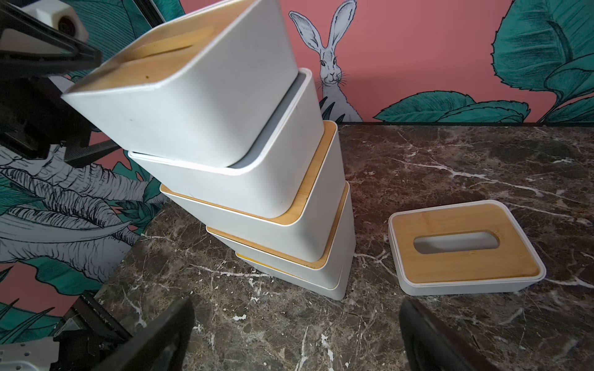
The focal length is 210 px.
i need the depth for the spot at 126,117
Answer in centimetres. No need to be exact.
14 centimeters
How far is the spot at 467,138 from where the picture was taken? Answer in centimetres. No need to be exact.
49 centimeters
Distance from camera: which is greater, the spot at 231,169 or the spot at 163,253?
The spot at 163,253
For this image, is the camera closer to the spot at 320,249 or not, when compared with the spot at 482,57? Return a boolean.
True
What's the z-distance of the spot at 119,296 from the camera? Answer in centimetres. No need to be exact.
56 centimeters
